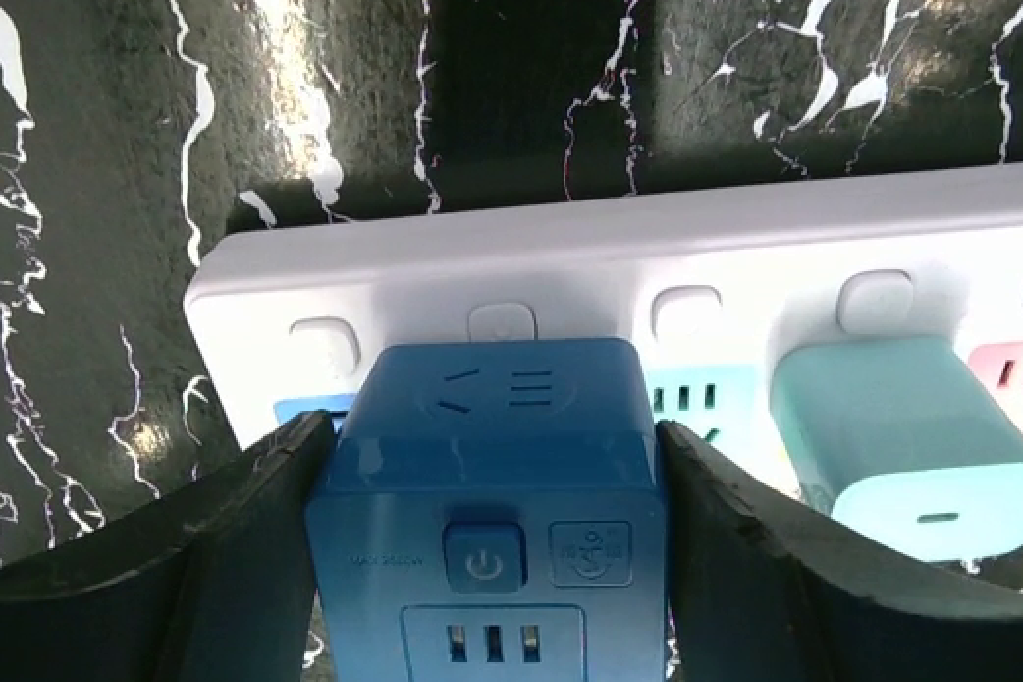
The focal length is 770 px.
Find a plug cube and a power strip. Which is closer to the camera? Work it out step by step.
Plug cube: at (493, 551), depth ~ 12.1 cm
Power strip: at (660, 244), depth ~ 16.3 cm
Compare the depths: 12.1 < 16.3
Closer to the camera: plug cube
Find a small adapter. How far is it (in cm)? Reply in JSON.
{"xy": [908, 441], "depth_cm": 14.7}
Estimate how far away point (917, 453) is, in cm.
14.5
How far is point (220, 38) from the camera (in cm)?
16.7
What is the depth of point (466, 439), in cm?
13.2
